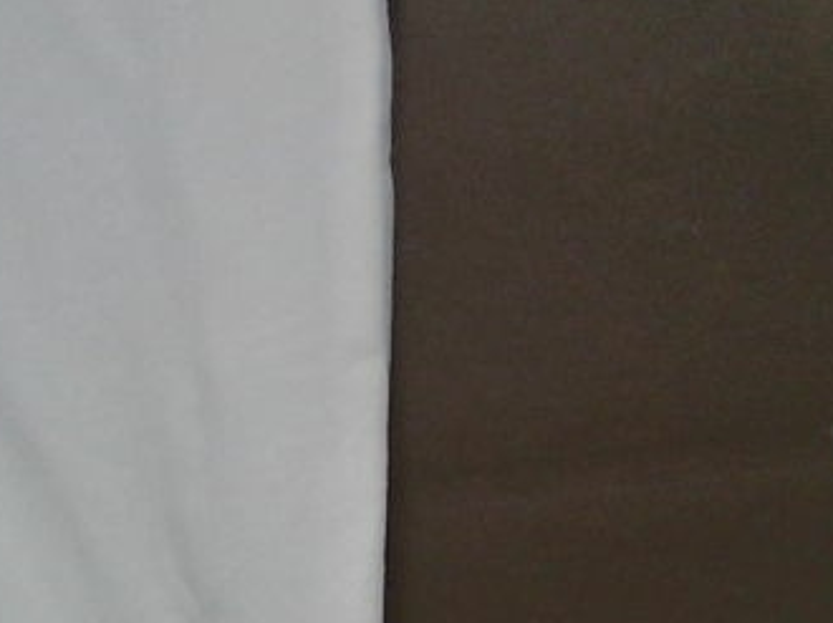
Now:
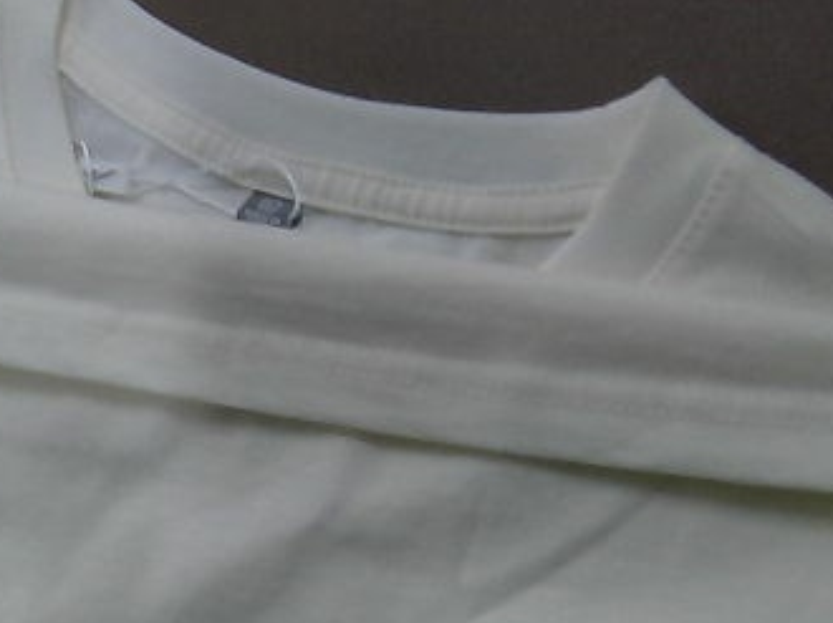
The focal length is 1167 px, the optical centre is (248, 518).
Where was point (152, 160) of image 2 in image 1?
out of view
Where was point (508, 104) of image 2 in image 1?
out of view
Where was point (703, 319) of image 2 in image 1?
out of view
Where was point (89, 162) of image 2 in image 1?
out of view
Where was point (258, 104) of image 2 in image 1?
out of view
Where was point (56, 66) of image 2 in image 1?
out of view
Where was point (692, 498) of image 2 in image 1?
out of view
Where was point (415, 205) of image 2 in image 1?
out of view
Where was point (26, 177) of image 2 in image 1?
out of view
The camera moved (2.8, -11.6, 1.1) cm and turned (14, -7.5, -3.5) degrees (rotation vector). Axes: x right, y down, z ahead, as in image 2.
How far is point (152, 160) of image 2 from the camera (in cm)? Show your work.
Same point in image 1: out of view, so can't triangulate
Depth ≈ 30.9 cm
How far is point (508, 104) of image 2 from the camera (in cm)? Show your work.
Same point in image 1: out of view, so can't triangulate
Depth ≈ 27.8 cm
